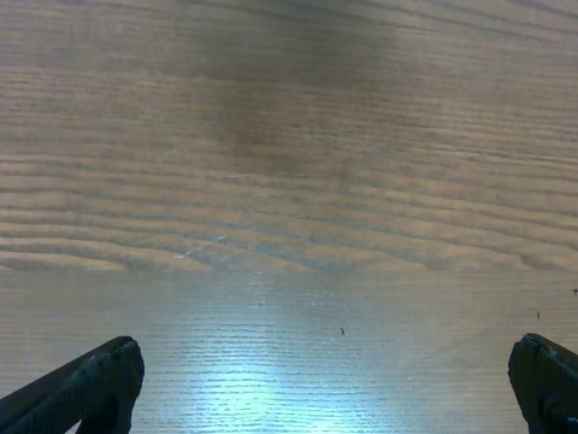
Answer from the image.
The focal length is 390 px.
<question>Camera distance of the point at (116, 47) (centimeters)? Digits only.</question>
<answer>29.6</answer>
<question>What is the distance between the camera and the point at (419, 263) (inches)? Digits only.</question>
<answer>11.6</answer>
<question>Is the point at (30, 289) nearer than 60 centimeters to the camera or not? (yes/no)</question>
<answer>Yes</answer>
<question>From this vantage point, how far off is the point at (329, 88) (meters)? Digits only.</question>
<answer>0.298</answer>
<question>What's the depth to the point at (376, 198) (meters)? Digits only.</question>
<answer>0.295</answer>
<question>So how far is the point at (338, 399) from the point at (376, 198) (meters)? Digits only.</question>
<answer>0.153</answer>
